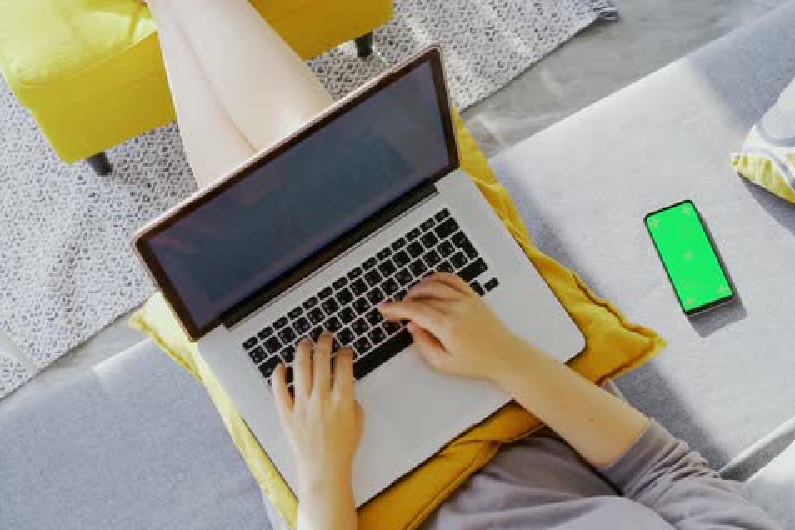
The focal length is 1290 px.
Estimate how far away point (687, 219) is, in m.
1.534
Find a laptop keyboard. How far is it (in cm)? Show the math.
Position in the image: (367, 294)
Endpoints: (254, 364), (470, 244)
Size in pixels = √((470 - 254)² + (364 - 244)²) = 247 px
Physical size ≈ 26.9 cm
Depth = focal length · physical size / size in pixels = 1290 · 26.9 / 247 = 140.5 cm
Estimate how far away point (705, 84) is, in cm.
162.6
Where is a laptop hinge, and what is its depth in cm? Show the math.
Position in the image: (327, 254)
Endpoints: (222, 324), (434, 184)
Size in pixels = √((434 - 222)² + (324 - 184)²) = 254 px
Physical size ≈ 27.7 cm
Depth = focal length · physical size / size in pixels = 1290 · 27.7 / 254 = 140.7 cm
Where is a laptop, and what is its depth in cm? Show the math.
Position in the image: (347, 265)
Endpoints: (277, 145), (450, 439)
Size in pixels = √((450 - 277)² + (439 - 145)²) = 341 px
Physical size ≈ 36.4 cm
Depth = focal length · physical size / size in pixels = 1290 · 36.4 / 341 = 137.7 cm
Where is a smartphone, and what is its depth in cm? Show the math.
Position in the image: (689, 257)
Endpoints: (665, 207), (712, 307)
Size in pixels = √((712 - 665)² + (307 - 207)²) = 110 px
Physical size ≈ 12.9 cm
Depth = focal length · physical size / size in pixels = 1290 · 12.9 / 110 = 151.3 cm
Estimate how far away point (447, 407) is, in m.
1.373
